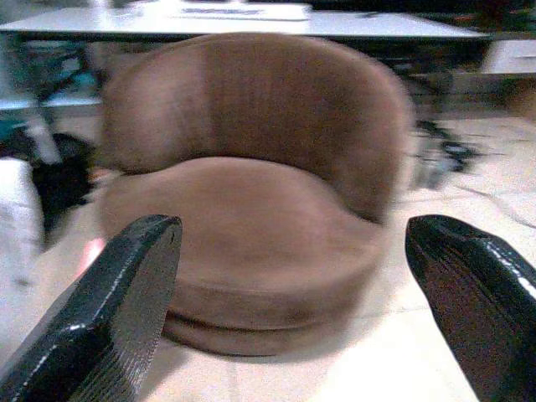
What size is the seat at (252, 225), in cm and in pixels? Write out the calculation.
True size: about 91.8 cm
Endpoints: (248, 354), (260, 33)
Size in the image = sqrt((260 - 248)^2 + (354 - 33)^2) = 321 px
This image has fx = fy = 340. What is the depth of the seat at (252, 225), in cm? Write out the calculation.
Depth = focal length * true size / size in the image = 340 * 91.8 / 321 = 97.2 cm
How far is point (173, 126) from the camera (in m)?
1.006
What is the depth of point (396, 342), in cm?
97.0
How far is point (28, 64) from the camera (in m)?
1.138
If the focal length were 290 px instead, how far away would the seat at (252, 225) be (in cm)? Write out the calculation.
Depth = focal length * true size / size in the image = 290 * 91.8 / 321 = 82.9 cm
